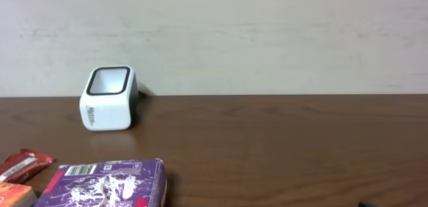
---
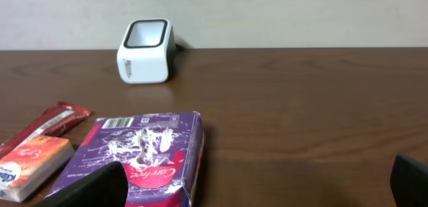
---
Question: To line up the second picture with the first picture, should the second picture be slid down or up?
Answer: down

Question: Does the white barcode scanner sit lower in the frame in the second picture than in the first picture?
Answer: no

